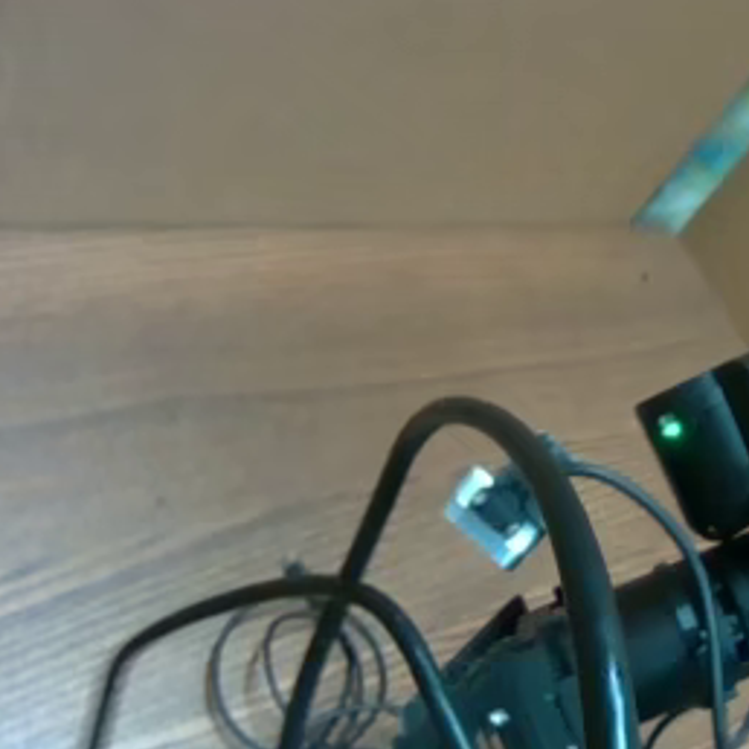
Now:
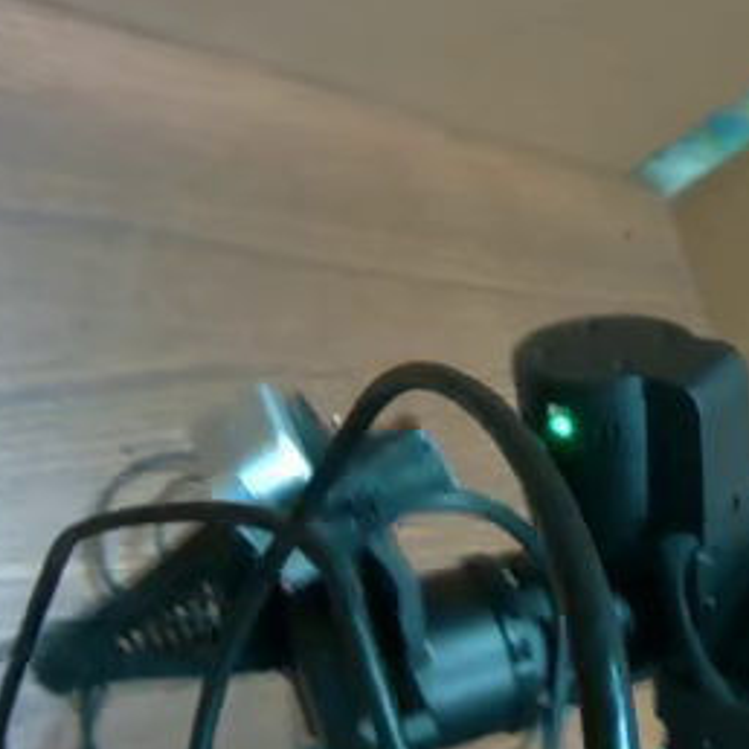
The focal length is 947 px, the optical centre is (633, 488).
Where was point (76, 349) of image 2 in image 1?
[161, 525]
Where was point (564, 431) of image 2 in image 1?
moved
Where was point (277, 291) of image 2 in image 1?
[327, 425]
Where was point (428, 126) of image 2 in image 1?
[431, 234]
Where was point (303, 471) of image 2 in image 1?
moved
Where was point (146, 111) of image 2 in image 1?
[175, 295]
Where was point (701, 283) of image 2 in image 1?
[728, 306]
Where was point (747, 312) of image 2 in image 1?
out of view
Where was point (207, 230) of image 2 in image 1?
[252, 387]
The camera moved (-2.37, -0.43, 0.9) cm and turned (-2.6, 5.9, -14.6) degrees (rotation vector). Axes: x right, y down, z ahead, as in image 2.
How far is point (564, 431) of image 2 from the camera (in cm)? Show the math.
Same point in image 1: it moved, so can't triangulate
Depth by eye ≈ 28.2 cm
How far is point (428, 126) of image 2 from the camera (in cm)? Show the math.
Same point in image 1: (431, 234)
Lens distortion: small
Without the rotation = (431, 234) rotated by (2.6, -5.9, 14.6) degrees = (404, 124)
Shift in x = 404 - 428 = -24 px
Pixels from centre = 404 - 633 = -229 px
Depth = (focal length × move right - pixels from centre × move ahead) / shift = (947 × (-2.37) - (-229) × 0.9) / (-24) = (-2244.39 - (-206.1)) / (-24) = -2038.29 / (-24) = 84.9 cm
